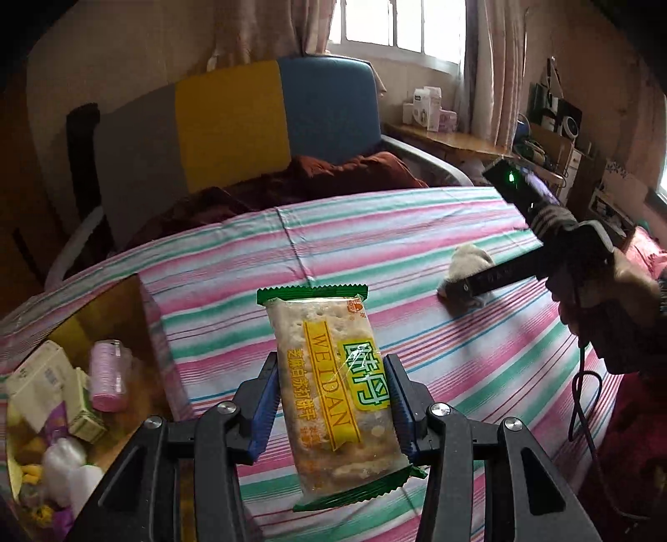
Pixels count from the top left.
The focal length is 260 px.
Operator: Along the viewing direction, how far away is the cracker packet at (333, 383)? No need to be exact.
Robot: 0.10 m
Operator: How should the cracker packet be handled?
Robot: Grip it gently by the sides, since squeezing hard could break the crackers inside.
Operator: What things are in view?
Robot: A packet of crackers, a striped cloth, a box of small items, a chair, a window with curtains, and a second handheld device are in view.
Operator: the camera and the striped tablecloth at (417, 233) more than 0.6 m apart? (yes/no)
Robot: no
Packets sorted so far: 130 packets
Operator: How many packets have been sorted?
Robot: 130 packets
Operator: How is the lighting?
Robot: The room is rather dim, with bright daylight coming through the window at the back.
